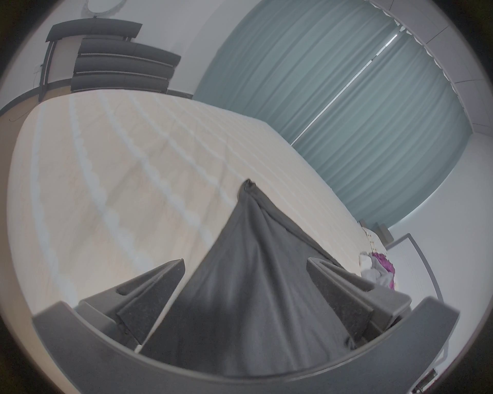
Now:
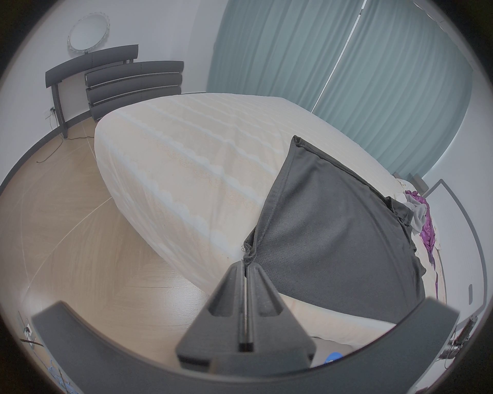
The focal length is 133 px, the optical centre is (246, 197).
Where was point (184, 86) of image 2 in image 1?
[172, 82]
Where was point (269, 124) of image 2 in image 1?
[215, 155]
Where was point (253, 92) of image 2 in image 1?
[239, 108]
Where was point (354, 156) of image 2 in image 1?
[324, 208]
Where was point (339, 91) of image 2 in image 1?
[325, 130]
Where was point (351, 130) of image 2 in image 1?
[327, 171]
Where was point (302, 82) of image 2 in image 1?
[291, 111]
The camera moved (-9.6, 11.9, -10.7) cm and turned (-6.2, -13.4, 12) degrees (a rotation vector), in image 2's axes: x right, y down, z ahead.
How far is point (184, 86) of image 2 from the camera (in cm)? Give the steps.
In image 1: (172, 82)
Lens distortion: too large to triangulate
Estimated depth ≈ 146.8 cm
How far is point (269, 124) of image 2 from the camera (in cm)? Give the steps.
In image 1: (215, 155)
Lens distortion: too large to triangulate
Estimated depth ≈ 38.5 cm
